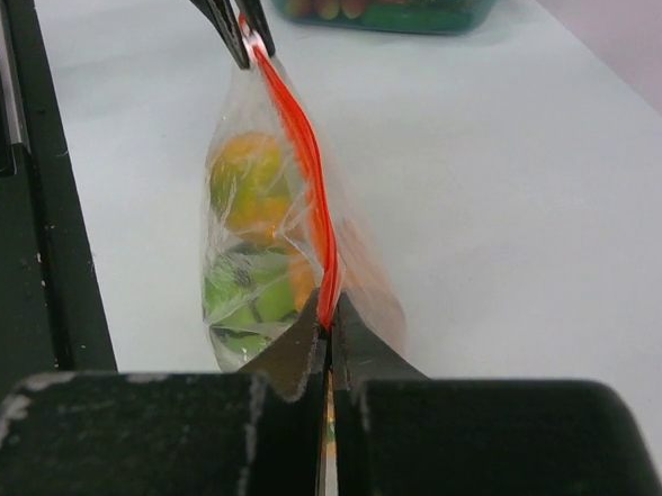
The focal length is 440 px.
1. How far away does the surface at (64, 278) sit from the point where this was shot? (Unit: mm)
Around 396 millimeters.
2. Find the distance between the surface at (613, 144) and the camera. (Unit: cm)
Around 53.3 centimeters.
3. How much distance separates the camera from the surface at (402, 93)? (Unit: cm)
Around 54.6 centimeters.
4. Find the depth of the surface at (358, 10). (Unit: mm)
Around 567 millimeters.
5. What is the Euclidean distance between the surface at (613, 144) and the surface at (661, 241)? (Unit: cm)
Around 13.8 centimeters.
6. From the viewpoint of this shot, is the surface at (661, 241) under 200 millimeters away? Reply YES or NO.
NO.
